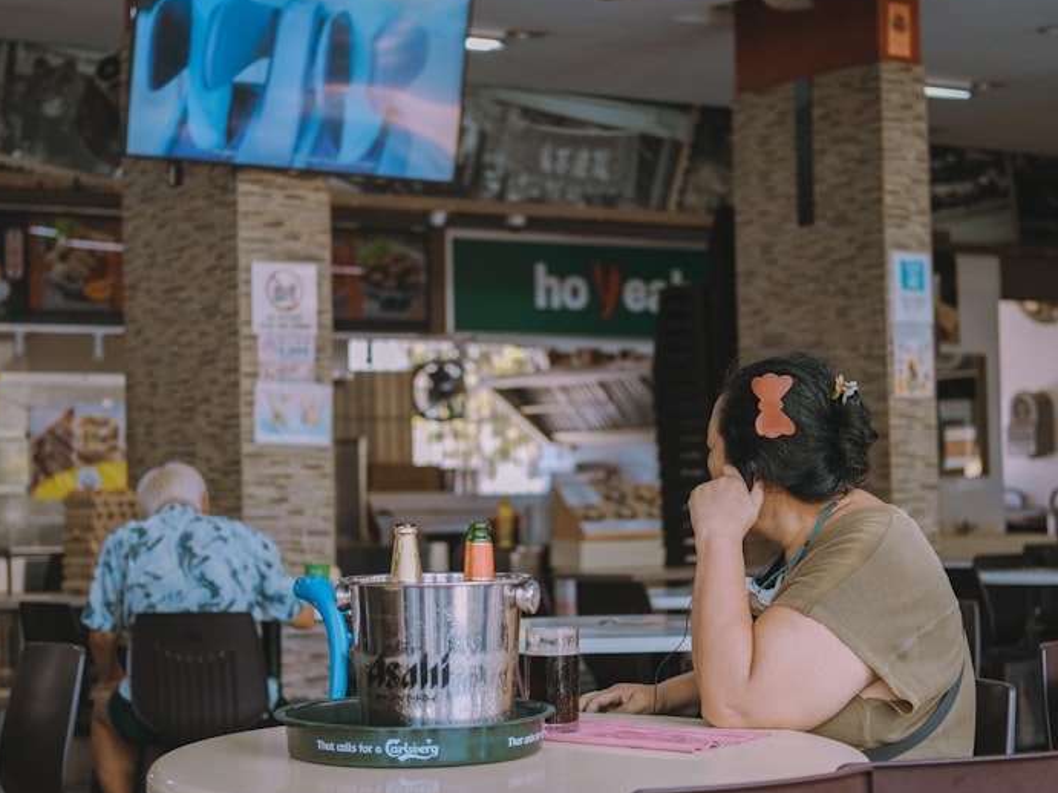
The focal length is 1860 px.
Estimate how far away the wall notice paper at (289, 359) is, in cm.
770.3
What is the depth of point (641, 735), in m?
2.53
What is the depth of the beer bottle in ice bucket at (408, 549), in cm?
242.4
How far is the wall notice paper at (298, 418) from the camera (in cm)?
770.3
